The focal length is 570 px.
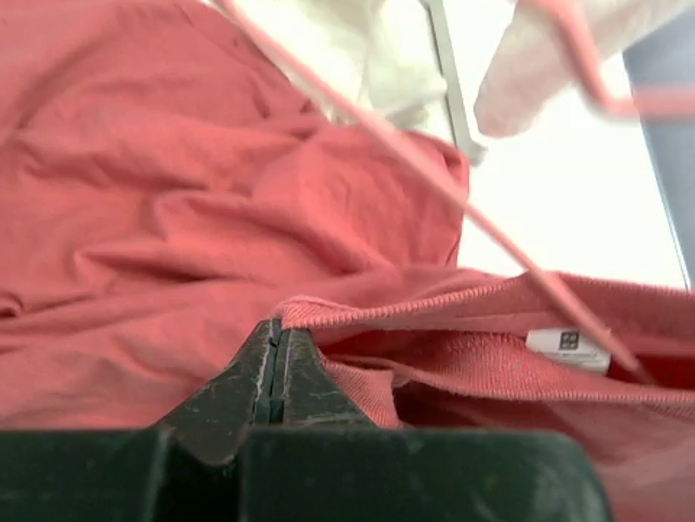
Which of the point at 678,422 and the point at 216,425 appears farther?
the point at 678,422

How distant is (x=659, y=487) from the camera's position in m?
0.200

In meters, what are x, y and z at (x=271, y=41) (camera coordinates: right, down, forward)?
(-0.054, -0.156, 0.403)

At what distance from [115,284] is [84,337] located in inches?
1.61

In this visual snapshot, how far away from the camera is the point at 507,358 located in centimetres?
17.5

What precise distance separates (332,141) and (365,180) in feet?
0.114

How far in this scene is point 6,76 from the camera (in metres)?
0.300

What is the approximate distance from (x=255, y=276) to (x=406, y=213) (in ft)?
0.390

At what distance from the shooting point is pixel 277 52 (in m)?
0.405

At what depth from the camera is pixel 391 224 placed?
384mm

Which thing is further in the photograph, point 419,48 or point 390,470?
point 419,48

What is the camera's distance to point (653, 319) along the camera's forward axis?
0.166 meters

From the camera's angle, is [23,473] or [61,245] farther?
[61,245]

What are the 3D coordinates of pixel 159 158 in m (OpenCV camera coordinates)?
(-0.109, -0.060, 0.325)

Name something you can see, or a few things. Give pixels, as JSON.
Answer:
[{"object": "hanger", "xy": [432, 180]}]

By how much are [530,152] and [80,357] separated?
44.4 cm

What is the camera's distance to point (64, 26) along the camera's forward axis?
0.328 meters

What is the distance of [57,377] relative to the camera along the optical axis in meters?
0.269
